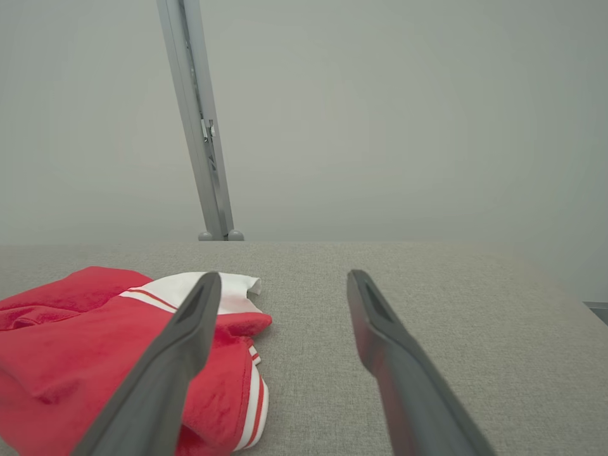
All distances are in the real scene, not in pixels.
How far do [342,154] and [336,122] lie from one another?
66 mm

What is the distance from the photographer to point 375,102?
63.5 cm

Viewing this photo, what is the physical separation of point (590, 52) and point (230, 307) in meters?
0.730

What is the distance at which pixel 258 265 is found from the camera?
1.339ft

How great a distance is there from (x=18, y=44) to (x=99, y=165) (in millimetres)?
276

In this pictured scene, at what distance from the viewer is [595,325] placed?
32.1 cm

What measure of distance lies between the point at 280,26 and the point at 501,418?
0.649 metres

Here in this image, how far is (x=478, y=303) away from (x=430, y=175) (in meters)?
0.404

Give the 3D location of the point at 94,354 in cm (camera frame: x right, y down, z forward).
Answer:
(-15.8, 9.5, 21.7)

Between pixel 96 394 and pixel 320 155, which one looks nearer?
pixel 96 394

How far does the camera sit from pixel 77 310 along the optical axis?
11.72 inches

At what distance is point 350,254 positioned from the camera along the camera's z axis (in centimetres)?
43.8

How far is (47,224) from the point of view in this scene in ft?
2.635

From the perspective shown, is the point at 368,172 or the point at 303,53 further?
the point at 368,172

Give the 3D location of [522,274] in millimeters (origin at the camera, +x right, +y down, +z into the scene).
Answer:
(269, 58, 398)

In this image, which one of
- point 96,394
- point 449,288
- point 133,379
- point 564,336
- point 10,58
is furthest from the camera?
point 10,58

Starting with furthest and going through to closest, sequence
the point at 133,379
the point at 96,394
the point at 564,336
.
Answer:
1. the point at 564,336
2. the point at 96,394
3. the point at 133,379

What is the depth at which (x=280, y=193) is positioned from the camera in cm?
73.5

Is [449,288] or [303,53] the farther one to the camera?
[303,53]

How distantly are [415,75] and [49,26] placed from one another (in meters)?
0.714

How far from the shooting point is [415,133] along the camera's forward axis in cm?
65.5

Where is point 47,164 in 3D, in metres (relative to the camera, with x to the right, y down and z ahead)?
(-0.629, -0.157, 0.724)

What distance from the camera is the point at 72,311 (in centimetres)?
29.6
